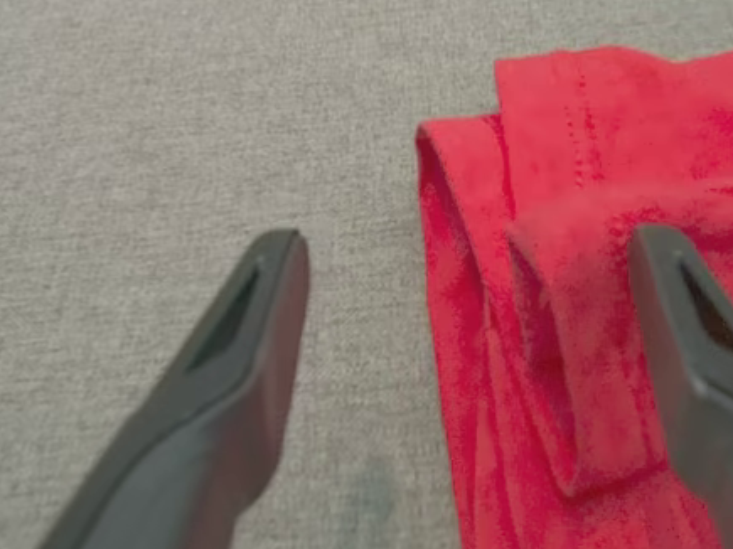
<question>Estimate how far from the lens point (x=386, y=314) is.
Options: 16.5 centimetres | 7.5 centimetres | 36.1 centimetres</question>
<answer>16.5 centimetres</answer>
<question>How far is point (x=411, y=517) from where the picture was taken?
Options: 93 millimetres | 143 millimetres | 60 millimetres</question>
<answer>143 millimetres</answer>
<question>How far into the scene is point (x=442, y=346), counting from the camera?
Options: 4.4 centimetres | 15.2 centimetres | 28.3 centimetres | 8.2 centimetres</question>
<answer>15.2 centimetres</answer>
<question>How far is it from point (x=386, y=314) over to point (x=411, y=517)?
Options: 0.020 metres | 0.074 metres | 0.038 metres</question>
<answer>0.038 metres</answer>
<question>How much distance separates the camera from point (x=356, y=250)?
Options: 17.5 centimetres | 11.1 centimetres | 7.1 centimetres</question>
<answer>17.5 centimetres</answer>
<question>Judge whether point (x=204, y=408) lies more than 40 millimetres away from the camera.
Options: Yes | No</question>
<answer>Yes</answer>
